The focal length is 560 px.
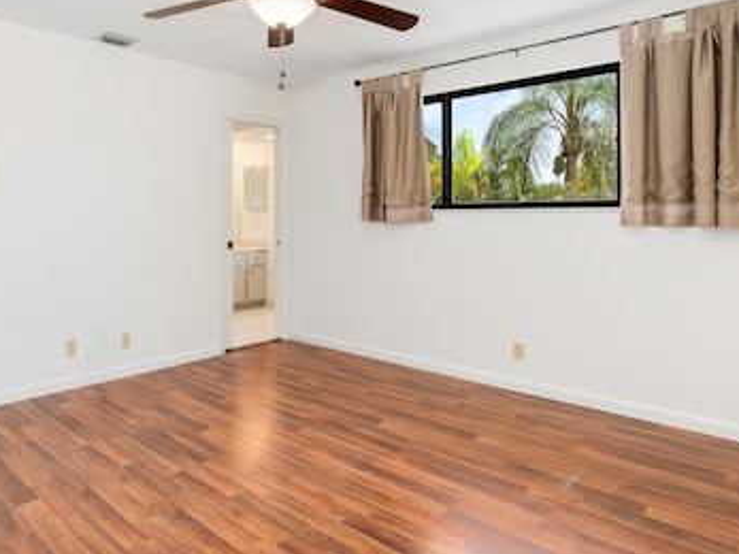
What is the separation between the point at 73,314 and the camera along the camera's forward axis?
3.84m

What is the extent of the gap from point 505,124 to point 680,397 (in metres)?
2.05

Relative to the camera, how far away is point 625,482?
290 centimetres

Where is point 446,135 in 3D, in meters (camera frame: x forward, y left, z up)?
(4.44, -0.58, 1.14)

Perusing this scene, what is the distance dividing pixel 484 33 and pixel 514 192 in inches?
45.4

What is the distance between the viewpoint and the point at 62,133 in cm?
364

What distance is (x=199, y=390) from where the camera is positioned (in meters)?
3.93

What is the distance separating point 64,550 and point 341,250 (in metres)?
3.45

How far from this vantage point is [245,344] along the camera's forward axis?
531 cm

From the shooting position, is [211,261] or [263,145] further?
[263,145]

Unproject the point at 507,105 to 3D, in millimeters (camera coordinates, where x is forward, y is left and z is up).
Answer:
(4115, -975, 1267)

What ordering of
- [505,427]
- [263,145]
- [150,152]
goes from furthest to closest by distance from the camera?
[263,145], [150,152], [505,427]

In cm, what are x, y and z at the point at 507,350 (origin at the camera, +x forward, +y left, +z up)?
(424, -95, -50)

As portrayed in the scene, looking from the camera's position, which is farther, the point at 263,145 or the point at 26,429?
the point at 263,145

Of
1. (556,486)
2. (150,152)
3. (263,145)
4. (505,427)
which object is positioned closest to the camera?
(556,486)

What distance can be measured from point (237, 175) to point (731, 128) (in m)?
6.05

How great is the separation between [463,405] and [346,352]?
1529mm

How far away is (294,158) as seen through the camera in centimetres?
535

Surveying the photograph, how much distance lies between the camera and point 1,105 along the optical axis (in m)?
3.29

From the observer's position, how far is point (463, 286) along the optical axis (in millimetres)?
4421

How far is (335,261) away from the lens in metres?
5.18

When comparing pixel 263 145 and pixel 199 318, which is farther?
pixel 263 145

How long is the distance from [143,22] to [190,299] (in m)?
2.28
